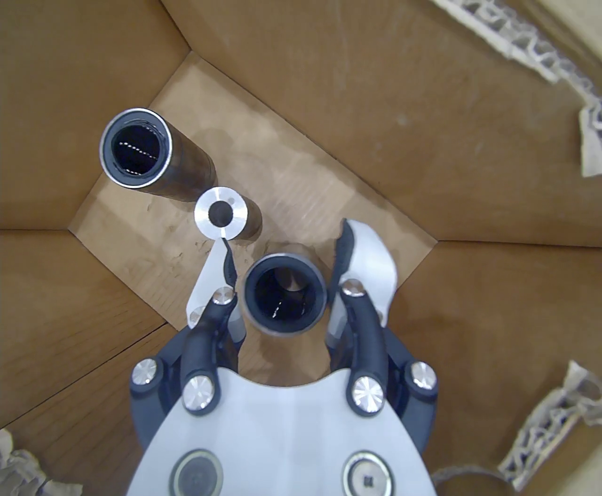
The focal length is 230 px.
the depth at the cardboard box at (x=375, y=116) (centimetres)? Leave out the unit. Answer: 11.0
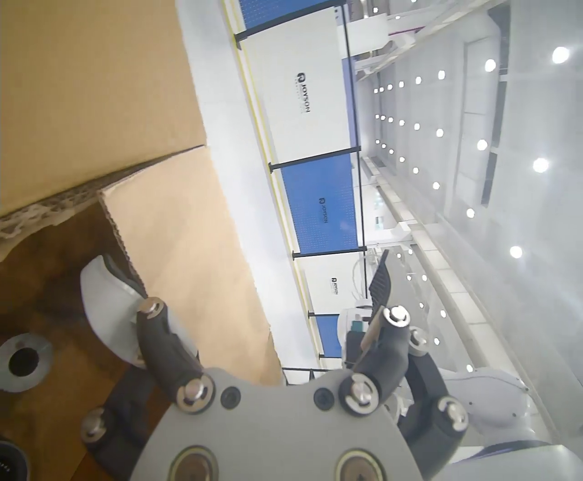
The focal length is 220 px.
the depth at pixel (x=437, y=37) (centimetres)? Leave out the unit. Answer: 471.3
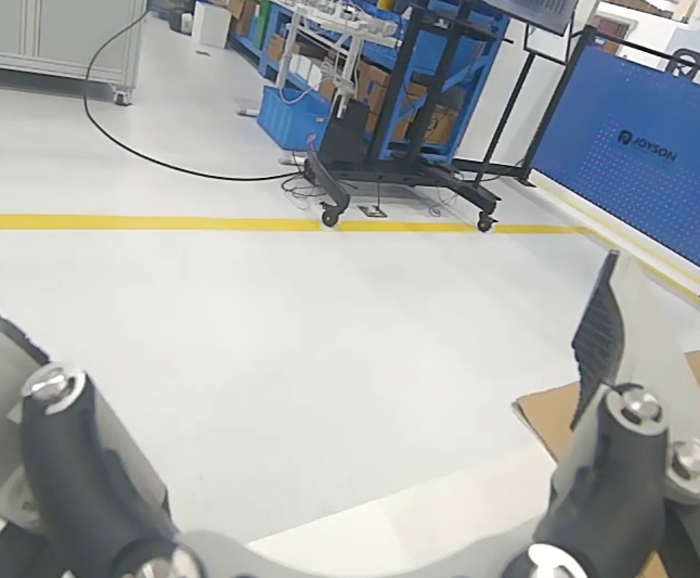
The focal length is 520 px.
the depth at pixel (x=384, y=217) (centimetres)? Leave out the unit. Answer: 250.2
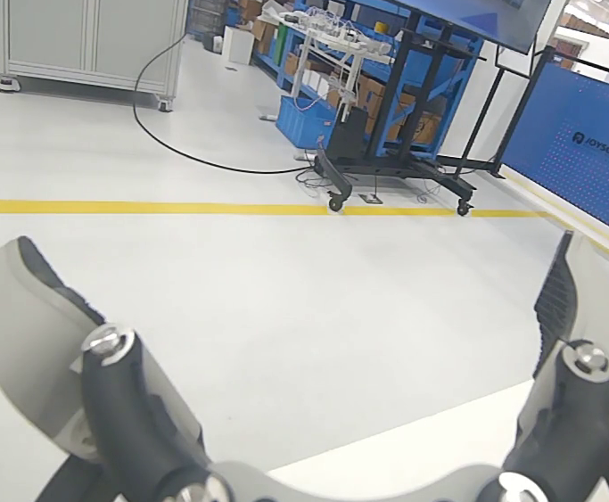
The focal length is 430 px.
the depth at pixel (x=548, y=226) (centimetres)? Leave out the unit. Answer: 285.2
